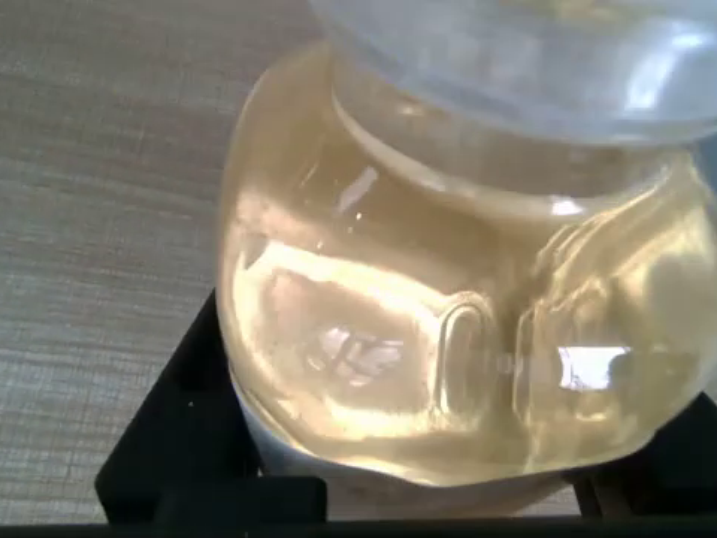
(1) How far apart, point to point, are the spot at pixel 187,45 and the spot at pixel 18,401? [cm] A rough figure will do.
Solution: Roughly 18 centimeters.
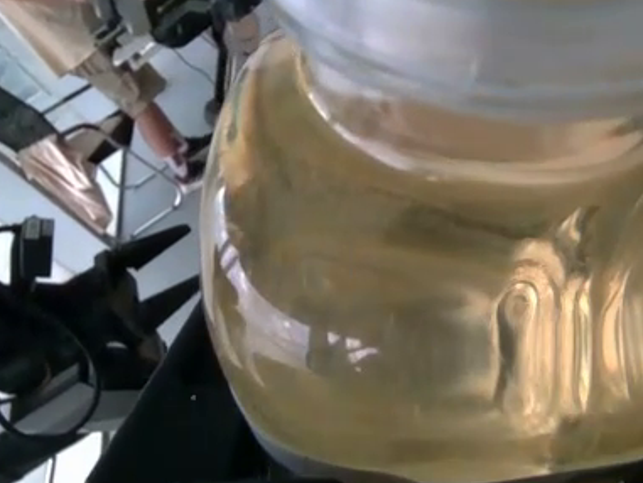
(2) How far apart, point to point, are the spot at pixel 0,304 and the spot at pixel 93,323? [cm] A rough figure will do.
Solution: Roughly 8 centimeters.
